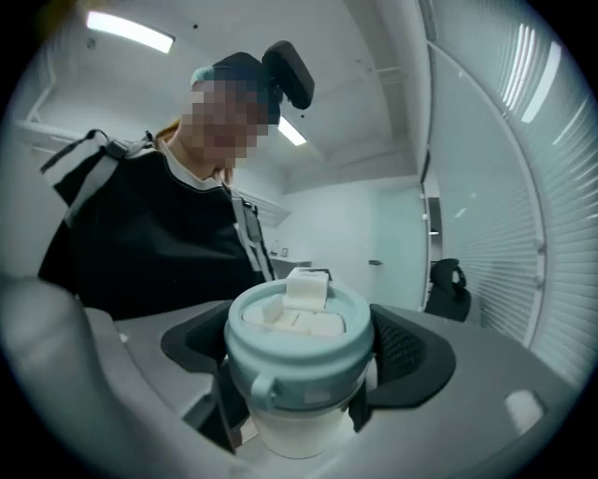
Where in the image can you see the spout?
(306, 289)

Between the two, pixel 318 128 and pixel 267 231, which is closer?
pixel 318 128

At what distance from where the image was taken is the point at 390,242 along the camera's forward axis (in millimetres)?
1994

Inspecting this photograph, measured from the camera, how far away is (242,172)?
278.3 centimetres

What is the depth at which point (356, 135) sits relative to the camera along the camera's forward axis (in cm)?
236.6

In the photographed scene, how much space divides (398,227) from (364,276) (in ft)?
3.121

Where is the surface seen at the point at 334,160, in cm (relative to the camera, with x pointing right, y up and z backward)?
(70.9, 162.2, -272.0)

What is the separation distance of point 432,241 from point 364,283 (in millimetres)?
1235

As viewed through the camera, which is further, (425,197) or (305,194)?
(305,194)

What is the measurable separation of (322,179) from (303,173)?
623mm

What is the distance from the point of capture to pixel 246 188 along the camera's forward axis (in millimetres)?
2874

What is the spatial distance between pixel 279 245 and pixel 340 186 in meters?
1.996

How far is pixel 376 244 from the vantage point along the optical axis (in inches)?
83.92

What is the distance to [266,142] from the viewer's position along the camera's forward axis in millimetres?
2682

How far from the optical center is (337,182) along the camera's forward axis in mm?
2643

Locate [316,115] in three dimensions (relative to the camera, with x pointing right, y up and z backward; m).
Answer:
(0.263, 2.139, -2.020)

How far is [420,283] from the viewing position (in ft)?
5.422

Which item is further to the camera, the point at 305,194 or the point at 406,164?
the point at 305,194
